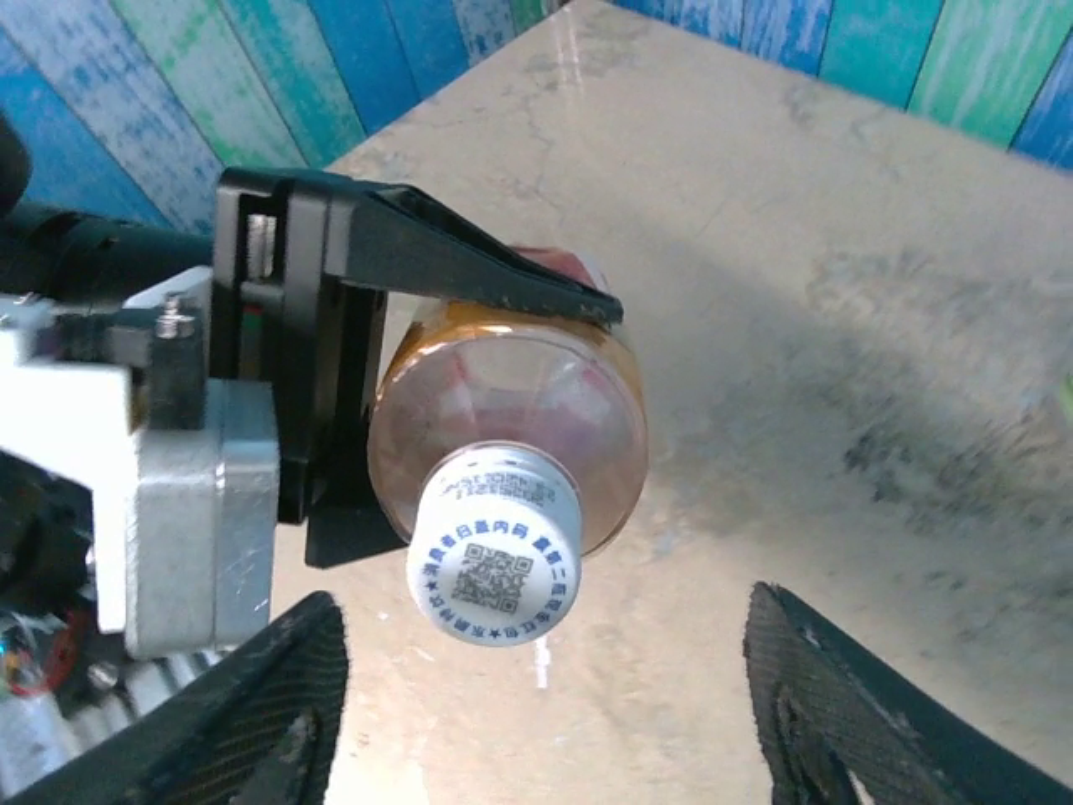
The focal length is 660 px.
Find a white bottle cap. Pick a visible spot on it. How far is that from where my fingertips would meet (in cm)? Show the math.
Where the fingertips would meet: pixel (546, 622), depth ≈ 9.6 cm
White bottle cap: pixel (497, 545), depth ≈ 10.7 cm
Ahead = object depth − fingertip depth = 10.7 − 9.6 = 1.1 cm
Right of the fingertips ≈ -0.8 cm
Down from the fingertips ≈ -0.9 cm
Total distance = √(ahead² + right² + down²) = √(1.1² + (-0.8)² + (-0.9)²) = 1.6 cm
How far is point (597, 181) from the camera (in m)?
0.615
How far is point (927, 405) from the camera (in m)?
0.439
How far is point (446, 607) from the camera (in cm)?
11.2
